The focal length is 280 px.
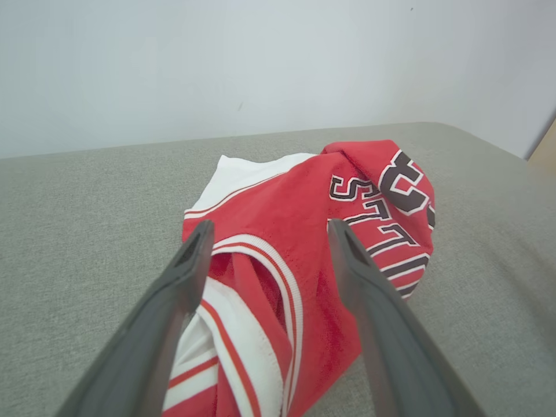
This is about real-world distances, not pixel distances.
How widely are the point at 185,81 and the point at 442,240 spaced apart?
0.500 metres

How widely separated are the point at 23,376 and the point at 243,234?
0.521 ft

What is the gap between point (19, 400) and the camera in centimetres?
14.1

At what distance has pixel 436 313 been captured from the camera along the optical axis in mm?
226

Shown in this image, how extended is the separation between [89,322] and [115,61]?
1.504ft

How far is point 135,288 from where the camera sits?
7.98 inches

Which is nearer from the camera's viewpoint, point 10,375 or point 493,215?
point 10,375

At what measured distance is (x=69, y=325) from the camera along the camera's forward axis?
17.6 centimetres

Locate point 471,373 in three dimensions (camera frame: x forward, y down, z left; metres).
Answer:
(0.193, 0.119, -0.139)

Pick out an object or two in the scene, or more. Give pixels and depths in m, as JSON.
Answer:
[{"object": "jersey", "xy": [302, 232], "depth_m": 0.201}]

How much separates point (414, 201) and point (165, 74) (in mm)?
486

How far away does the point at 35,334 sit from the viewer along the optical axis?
0.552 feet

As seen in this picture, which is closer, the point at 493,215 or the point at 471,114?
the point at 493,215

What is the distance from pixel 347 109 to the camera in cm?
70.5

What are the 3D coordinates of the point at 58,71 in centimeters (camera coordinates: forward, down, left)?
(43.8, -22.5, 35.7)

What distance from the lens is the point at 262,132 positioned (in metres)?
0.648

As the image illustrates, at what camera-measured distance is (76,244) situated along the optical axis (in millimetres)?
227
